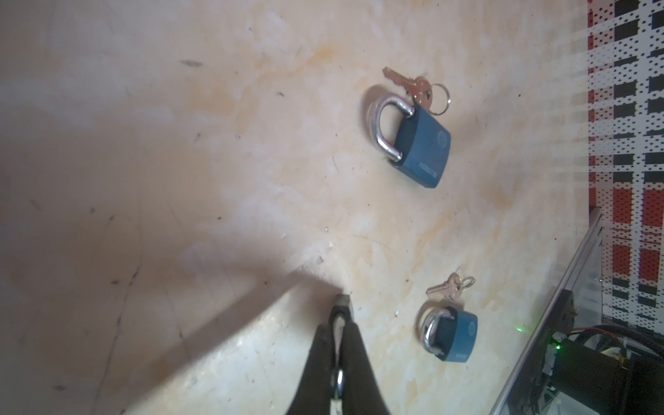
**Report the depth value at the spot at column 471, row 118. (Unit: centimeters)**
About 18.6 cm

**Is the spot at column 319, row 30 nearer to the point the photo was taken from than the spot at column 600, row 160?**
Yes

**how far away is the spot at column 65, row 280 from the camera in this shot
(Unit: centimeters)**
About 7.4 cm

